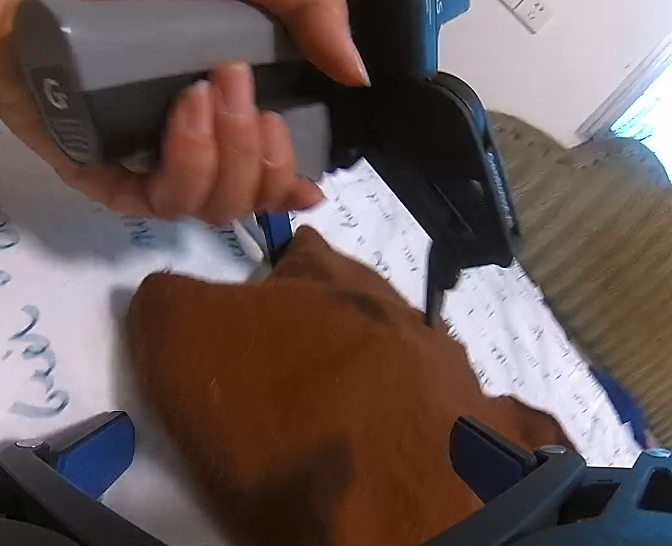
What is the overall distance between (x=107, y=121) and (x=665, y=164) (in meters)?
1.557

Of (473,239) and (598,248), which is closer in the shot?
(473,239)

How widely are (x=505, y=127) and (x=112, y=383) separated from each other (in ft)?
3.981

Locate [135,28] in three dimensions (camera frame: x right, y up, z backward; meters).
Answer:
(-0.044, 0.057, -0.094)

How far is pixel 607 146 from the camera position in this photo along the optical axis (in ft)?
3.796

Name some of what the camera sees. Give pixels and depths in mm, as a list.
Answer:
- wall socket (529, 4): 1039 mm

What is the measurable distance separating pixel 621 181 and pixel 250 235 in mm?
1278

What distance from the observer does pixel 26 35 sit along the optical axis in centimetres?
8.6

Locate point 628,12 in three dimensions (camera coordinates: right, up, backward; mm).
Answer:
(820, 725, -1012)

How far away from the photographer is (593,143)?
1.169 metres

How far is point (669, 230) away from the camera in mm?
1224

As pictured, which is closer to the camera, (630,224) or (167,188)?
(167,188)

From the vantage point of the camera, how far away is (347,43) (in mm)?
134

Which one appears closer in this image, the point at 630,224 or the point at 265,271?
the point at 265,271

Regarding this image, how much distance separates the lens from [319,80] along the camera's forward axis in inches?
6.17

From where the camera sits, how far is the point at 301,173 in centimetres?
16.8

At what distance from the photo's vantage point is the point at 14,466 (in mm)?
69

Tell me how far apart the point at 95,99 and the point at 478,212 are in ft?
0.504
